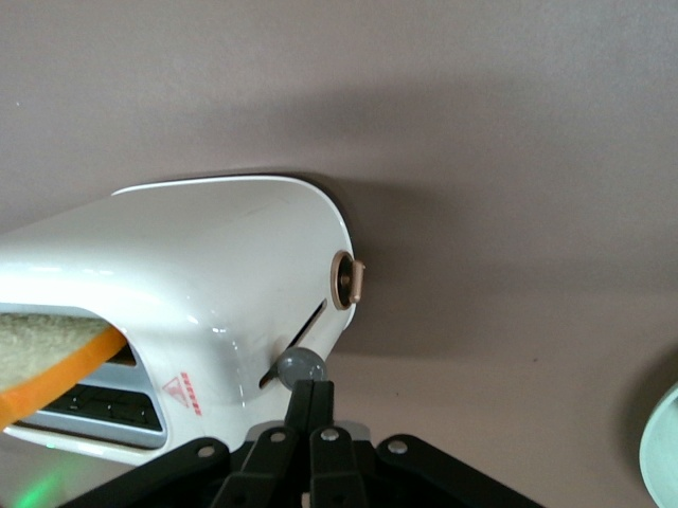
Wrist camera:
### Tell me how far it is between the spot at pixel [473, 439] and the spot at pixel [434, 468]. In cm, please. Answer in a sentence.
A string stretched from the spot at pixel [473, 439] to the spot at pixel [434, 468] would measure 28.8 cm.

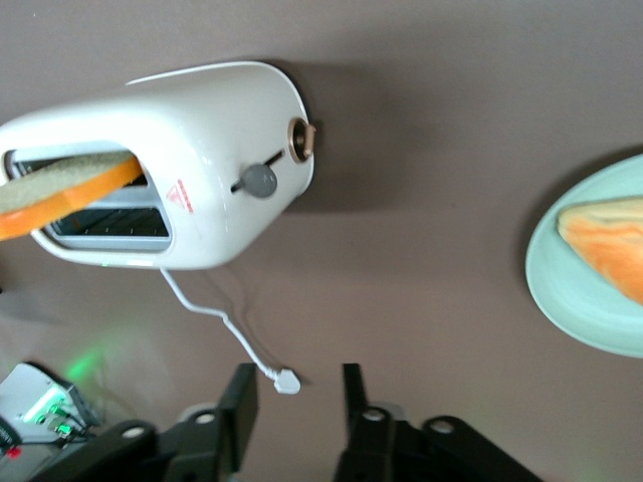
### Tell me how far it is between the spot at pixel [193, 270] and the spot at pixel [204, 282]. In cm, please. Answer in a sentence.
A string stretched from the spot at pixel [193, 270] to the spot at pixel [204, 282] would measure 2.3 cm.

